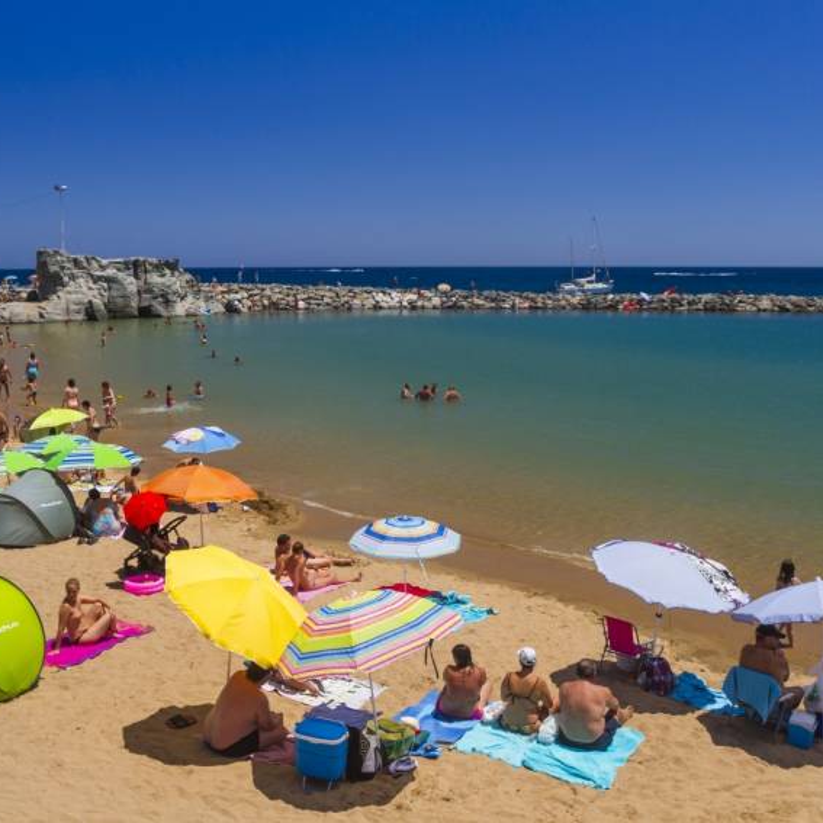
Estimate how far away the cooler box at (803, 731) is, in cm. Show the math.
Endpoints: (802, 709), (802, 748)
Real size ~ 34.8 cm
Apparent size = 748 - 709 = 39 px
Focal length ~ 870 px
Depth = focal length * real size / apparent size = 870 * 34.8 / 39 = 776.3 cm
